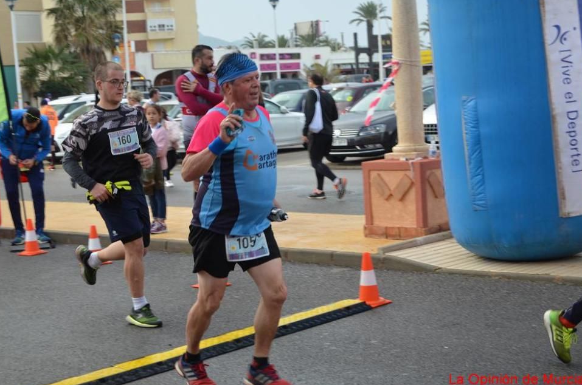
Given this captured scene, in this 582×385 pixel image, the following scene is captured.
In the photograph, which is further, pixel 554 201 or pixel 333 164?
pixel 333 164

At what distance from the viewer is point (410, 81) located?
9.70 m

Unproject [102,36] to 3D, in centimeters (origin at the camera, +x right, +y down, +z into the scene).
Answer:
(-1145, -947, 5620)

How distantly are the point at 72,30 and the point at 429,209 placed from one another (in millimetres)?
49863

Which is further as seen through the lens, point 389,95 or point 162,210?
point 389,95

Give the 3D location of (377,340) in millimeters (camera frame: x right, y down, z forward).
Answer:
(557, 959, 5967)

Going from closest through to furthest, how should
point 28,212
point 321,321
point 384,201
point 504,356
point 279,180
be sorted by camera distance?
point 504,356
point 321,321
point 384,201
point 28,212
point 279,180

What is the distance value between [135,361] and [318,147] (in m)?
8.77

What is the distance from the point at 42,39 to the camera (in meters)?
66.1

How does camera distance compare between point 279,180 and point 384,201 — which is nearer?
point 384,201

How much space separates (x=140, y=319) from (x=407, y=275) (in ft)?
8.07

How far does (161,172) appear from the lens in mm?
10686

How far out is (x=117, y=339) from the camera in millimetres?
6417

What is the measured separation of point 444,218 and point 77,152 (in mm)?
4202

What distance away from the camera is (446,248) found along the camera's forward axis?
8790mm

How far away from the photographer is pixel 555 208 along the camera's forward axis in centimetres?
737

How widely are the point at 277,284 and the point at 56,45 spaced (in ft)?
176

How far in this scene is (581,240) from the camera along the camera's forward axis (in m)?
7.57

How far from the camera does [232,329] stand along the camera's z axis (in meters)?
6.48

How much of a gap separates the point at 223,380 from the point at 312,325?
4.23ft

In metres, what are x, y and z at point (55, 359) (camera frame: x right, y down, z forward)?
(-1.51, 1.07, 5.92)

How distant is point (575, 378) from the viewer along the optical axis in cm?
496

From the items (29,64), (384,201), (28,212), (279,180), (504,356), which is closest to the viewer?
(504,356)
